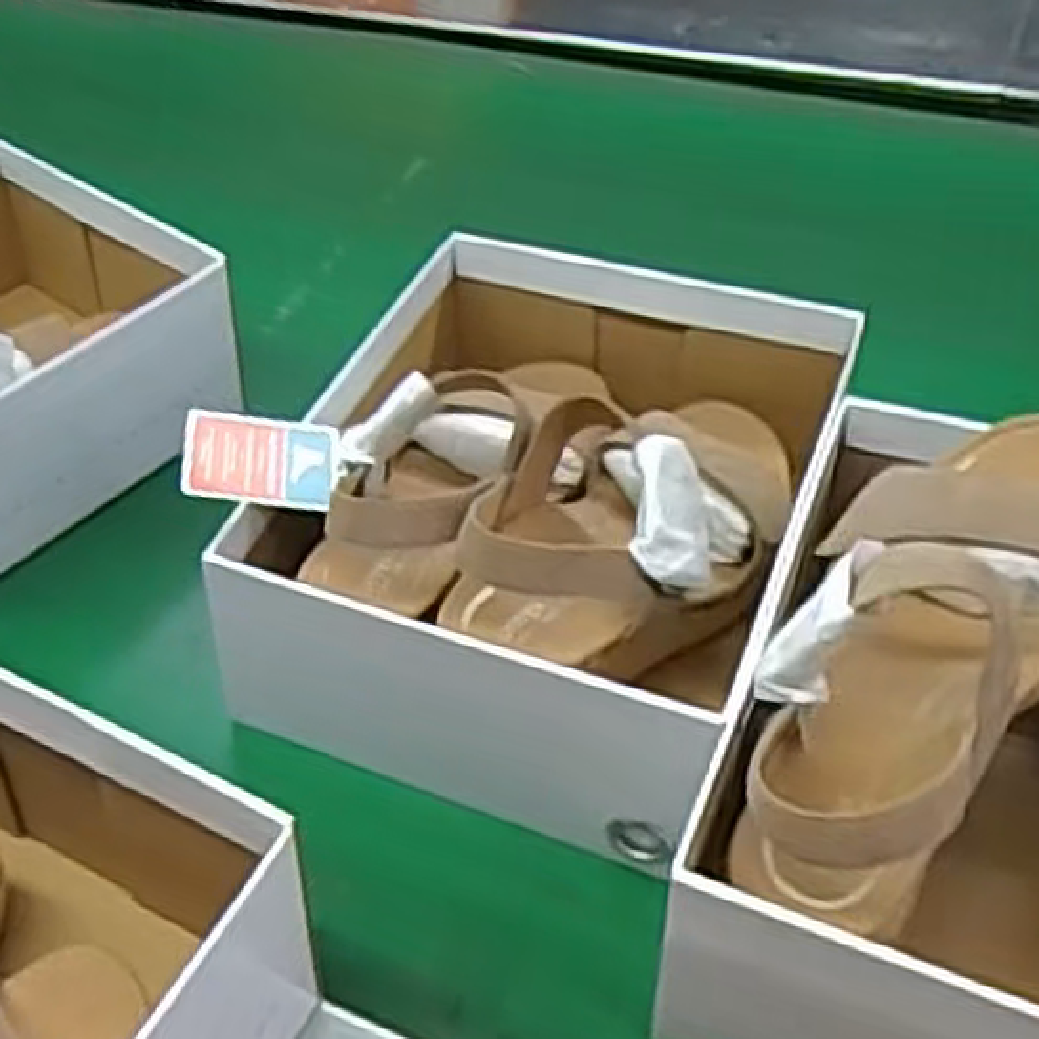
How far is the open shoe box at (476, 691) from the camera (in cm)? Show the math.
Opposite edges: (602, 260), (415, 790)
Physical span ≈ 25.2 cm
Span in pixels = √((602 − 415)² + (790 − 260)²) = 562 px
Focal length ≈ 1370 px
Distance = focal length × physical span ÷ span in pixels = 1370 × 25.2 ÷ 562 = 61.4 cm
